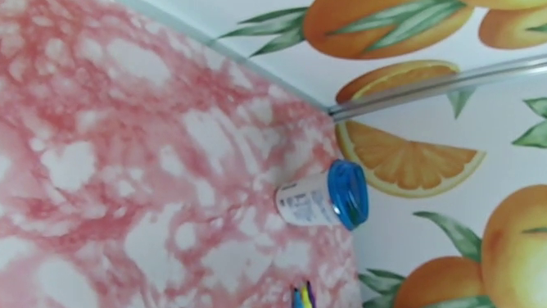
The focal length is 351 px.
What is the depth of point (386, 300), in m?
0.768
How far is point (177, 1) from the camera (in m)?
0.335
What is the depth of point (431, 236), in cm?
73.4
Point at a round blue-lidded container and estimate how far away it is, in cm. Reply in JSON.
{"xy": [325, 196], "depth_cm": 43.9}
